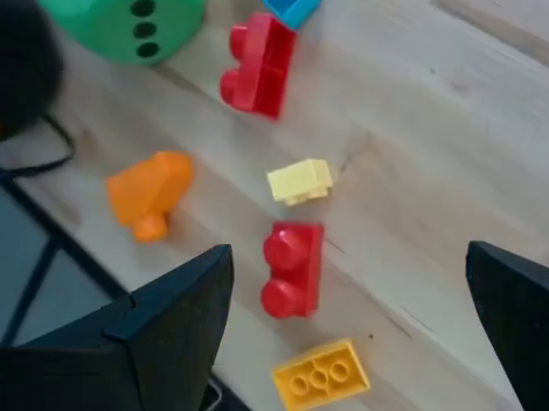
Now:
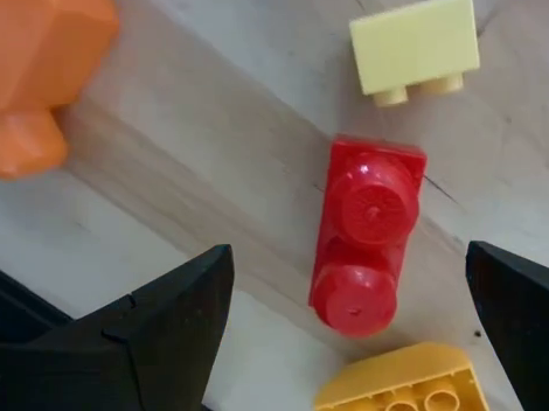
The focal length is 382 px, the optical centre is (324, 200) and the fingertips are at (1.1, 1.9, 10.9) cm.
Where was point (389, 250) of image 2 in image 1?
[295, 274]
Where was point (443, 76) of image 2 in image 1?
[307, 191]
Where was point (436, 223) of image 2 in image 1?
[336, 265]
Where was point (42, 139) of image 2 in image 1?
[157, 226]
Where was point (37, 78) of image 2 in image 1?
[158, 200]
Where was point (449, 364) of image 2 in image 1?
[340, 345]
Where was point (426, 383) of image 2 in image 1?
[329, 356]
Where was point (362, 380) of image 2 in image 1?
[299, 357]
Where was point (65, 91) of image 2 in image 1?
[169, 205]
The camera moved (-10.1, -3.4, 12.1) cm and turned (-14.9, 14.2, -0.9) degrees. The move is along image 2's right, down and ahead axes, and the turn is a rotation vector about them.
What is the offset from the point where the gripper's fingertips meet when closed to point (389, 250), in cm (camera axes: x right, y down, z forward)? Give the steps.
Match in image 1: (295, 274)
Lens distortion: small
Without the rotation = (295, 274) rotated by (14.9, -14.2, 0.9) degrees = (196, 173)
Shift in x = 196 - 389 = -193 px
Pixels from centre = 196 - 324 = -128 px
Depth = (focal length * move right - pixels from centre * move ahead) / shift = (382 * (-10.1) - (-128) * 12.1) / (-193) = (-3858.2 - (-1548.8)) / (-193) = -2309.4 / (-193) = 12.0 cm
Right of the camera = (x - centre x) * depth / focal length = (389 - 324) * 12.0 / 382 = 2.0 cm
Down from the camera = (y - centre y) * depth / focal length = (250 - 200) * 12.0 / 382 = 1.6 cm
From the fingertips = (right, down, depth) - fingertips = (2.0, 1.6, 12.0) - (1.1, 1.9, 10.9) = (0.9, -0.3, 1.1) cm
Between the fingers? maybe
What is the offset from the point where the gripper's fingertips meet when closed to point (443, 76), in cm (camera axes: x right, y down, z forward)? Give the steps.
Match in image 1: (307, 191)
Lens distortion: small
Without the rotation = (307, 191) rotated by (14.9, -14.2, 0.9) degrees = (207, 84)
Shift in x = 207 - 443 = -236 px
Pixels from centre = 207 - 324 = -117 px
Depth = (focal length * move right - pixels from centre * move ahead) / shift = (382 * (-10.1) - (-117) * 12.1) / (-236) = (-3858.2 - (-1415.7)) / (-236) = -2442.5 / (-236) = 10.3 cm
Right of the camera = (x - centre x) * depth / focal length = (443 - 324) * 10.3 / 382 = 3.2 cm
Down from the camera = (y - centre y) * depth / focal length = (76 - 200) * 10.3 / 382 = -3.3 cm
From the fingertips = (right, down, depth) - fingertips = (3.2, -3.3, 10.3) - (1.1, 1.9, 10.9) = (2.1, -5.2, -0.6) cm
Between the fingers? no
